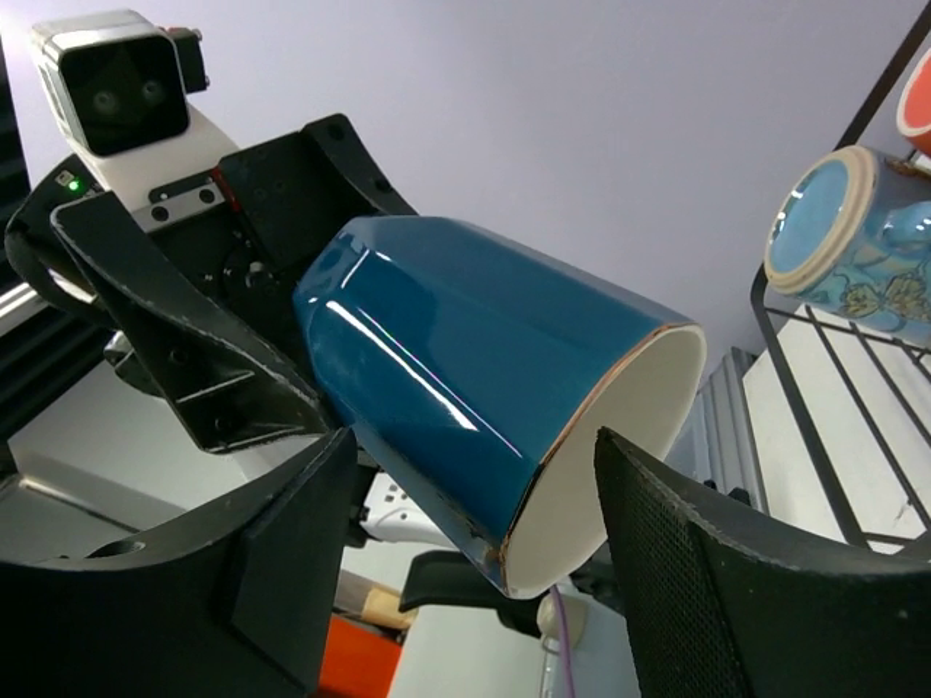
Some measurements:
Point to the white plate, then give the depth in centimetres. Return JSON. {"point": null, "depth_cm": null}
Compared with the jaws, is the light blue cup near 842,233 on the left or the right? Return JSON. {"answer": "right"}
